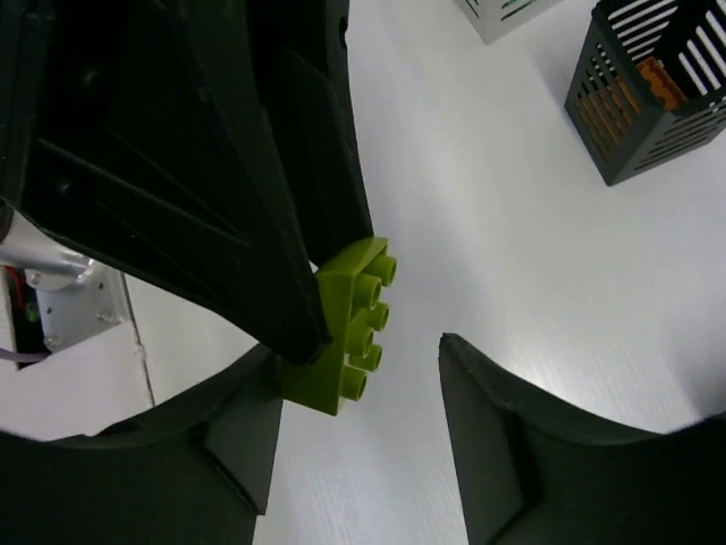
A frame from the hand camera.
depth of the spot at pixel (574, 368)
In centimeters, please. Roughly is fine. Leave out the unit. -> 31
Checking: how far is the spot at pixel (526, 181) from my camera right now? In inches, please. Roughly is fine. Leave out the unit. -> 13
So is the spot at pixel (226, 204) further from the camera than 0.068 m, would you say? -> yes
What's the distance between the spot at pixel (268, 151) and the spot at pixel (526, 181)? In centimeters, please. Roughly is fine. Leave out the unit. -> 28
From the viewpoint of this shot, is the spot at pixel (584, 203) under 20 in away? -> yes
